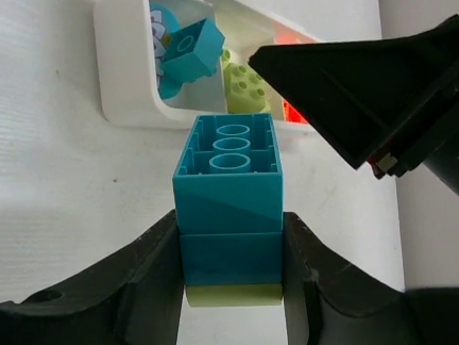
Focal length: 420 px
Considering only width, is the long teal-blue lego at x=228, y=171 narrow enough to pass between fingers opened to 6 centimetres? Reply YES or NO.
YES
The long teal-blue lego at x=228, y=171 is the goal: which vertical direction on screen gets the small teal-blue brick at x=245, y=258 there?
Up
